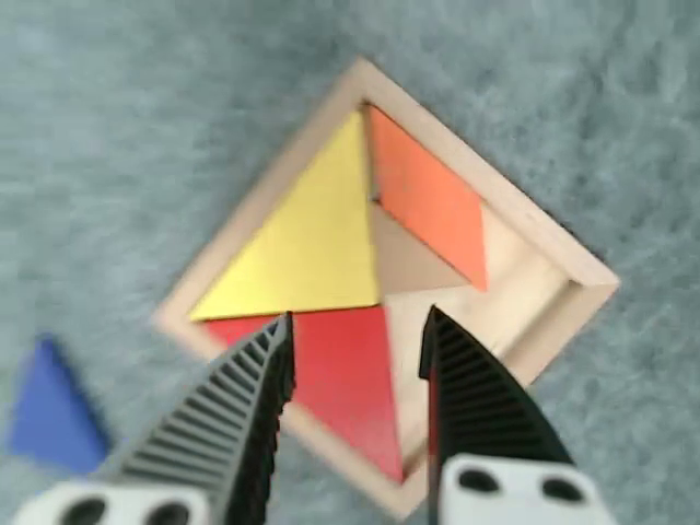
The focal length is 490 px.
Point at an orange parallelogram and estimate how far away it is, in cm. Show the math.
Pixel: (430, 191)
Endpoints: (403, 226), (451, 170)
Span in the image = sqrt((451 - 403)**2 + (226 - 170)**2) = 74 px
True span ~ 2.6 cm
Distance = focal length * true span / span in the image = 490 * 2.6 / 74 = 17.2 cm
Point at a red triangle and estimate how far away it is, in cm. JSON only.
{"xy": [345, 377], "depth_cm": 18.4}
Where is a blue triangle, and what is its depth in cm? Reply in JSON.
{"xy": [49, 410], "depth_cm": 18.9}
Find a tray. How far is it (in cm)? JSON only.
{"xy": [526, 296], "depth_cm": 18.4}
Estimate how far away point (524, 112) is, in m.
0.179
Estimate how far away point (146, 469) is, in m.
0.079
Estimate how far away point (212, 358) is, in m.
0.185
